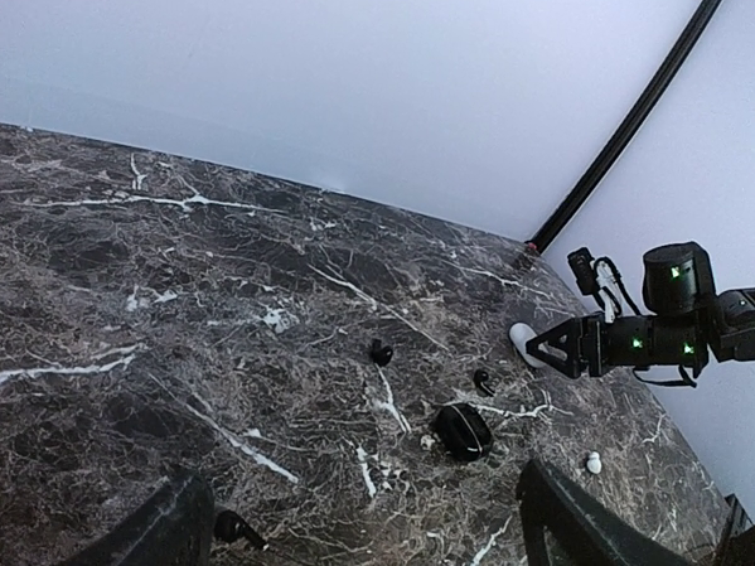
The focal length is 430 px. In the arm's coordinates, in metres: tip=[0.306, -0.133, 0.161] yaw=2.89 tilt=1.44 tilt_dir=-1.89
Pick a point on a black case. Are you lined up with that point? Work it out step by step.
Black case: pixel (459, 426)
Spot straight below the gripper: below the picture
Gap right in the picture ≈ 0.160 m
Gap up in the picture ≈ 0.158 m
Picture right, in the arm's axes = (cos(yaw), sin(yaw)) = (cos(2.89), sin(2.89)) = (-0.969, 0.249)
Picture up, in the arm's axes = (-sin(yaw), cos(yaw)) = (-0.249, -0.969)
Move = gap right · picture right + gap up · picture up = 0.160 · (-0.969, 0.249) + 0.158 · (-0.249, -0.969) = (-0.194, -0.113) m
Target = tip + move = (0.306, -0.133) + (-0.194, -0.113) = (0.112, -0.246) m
Distance to move = √((-0.194)² + (-0.113)²) = 0.225 m
Lined up (within 0.02 m)? 0.225 ≥ 0.02, so no
